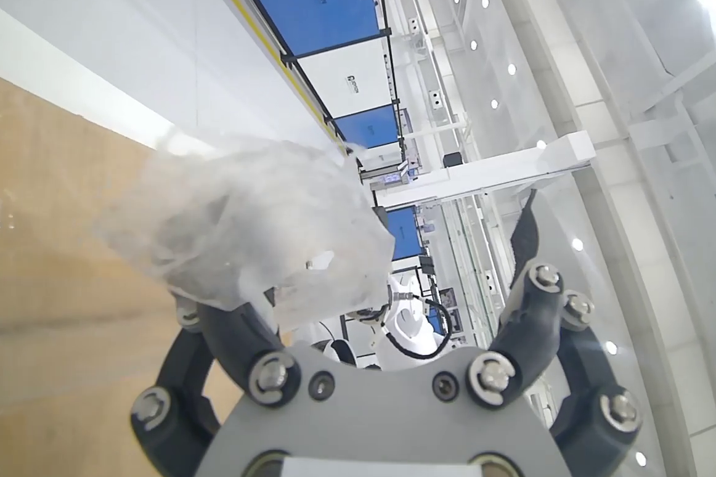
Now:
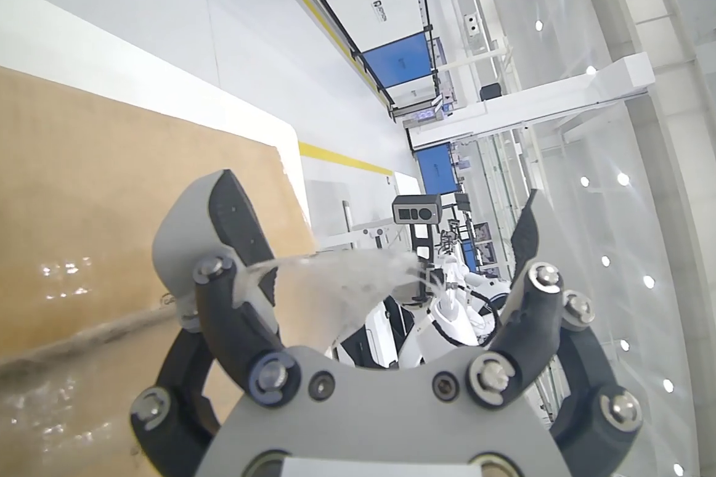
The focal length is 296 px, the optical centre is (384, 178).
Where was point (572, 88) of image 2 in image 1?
[525, 159]
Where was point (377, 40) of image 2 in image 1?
[349, 108]
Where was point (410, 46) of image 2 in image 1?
[379, 115]
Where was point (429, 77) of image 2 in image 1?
[396, 144]
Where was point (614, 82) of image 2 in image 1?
[560, 155]
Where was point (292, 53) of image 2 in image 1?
[269, 116]
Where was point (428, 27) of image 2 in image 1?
[396, 100]
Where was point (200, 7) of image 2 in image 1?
[188, 70]
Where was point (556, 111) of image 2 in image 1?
[511, 180]
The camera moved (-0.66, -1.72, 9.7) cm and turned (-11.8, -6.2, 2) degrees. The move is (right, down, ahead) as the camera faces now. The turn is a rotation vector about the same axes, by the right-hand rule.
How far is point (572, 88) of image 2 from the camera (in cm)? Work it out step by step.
In image 1: (525, 159)
Lens distortion: small
With the camera's turn undone = (525, 159) rotated by (11.8, 6.2, -2) degrees = (571, 87)
Disparity in x = 571 − 572 = -1 px, too small to triangulate
Depth ≈ 492.3 cm
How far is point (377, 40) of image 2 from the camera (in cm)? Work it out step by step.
In image 1: (349, 108)
Lens distortion: small
With the camera's turn undone = (349, 108) rotated by (11.8, 6.2, -2) degrees = (376, 41)
Disparity in x = 376 − 377 = -1 px, too small to triangulate
Depth ≈ 368.9 cm
